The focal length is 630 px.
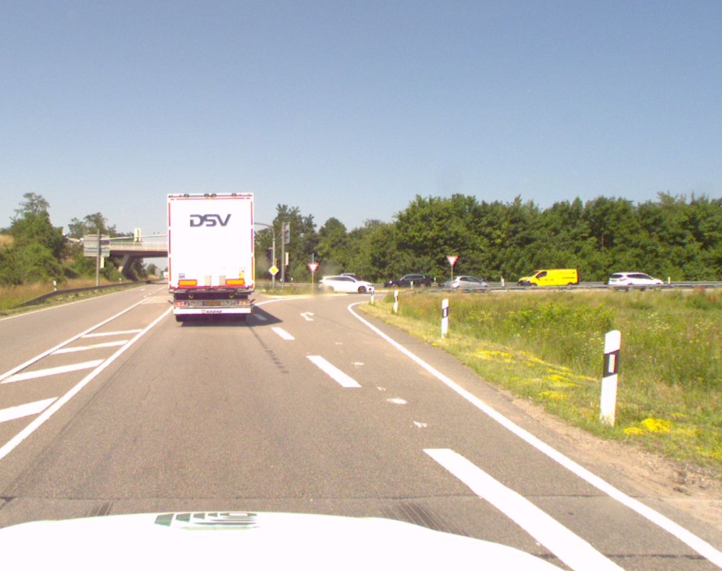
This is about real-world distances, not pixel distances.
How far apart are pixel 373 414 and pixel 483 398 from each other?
1816mm

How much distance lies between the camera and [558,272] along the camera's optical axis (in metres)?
66.9

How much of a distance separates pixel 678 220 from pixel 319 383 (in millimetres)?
80282

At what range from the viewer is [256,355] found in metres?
12.0

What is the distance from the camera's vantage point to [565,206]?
79553 millimetres

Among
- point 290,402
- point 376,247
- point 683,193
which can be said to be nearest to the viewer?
point 290,402

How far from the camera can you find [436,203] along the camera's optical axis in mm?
74121

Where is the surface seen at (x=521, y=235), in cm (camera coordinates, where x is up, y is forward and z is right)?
(536, 7435, 1601)

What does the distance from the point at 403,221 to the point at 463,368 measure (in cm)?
6404

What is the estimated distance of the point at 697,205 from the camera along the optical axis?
8148 centimetres

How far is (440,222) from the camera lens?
72445 mm

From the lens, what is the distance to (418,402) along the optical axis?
26.1 feet

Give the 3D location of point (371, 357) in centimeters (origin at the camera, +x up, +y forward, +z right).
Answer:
(-131, 1205, 8)

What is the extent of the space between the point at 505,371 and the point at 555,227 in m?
70.4

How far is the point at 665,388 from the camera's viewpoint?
997 centimetres

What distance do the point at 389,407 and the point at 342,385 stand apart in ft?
4.92

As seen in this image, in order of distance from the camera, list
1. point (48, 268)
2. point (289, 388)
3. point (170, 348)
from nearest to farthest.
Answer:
point (289, 388) → point (170, 348) → point (48, 268)

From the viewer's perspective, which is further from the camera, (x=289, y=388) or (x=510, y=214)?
(x=510, y=214)

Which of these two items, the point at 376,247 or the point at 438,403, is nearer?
the point at 438,403

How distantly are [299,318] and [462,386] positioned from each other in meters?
13.3

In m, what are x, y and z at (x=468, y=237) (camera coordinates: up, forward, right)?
(5.16, 73.48, 10.66)

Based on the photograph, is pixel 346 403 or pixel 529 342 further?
pixel 529 342

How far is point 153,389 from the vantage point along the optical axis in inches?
318
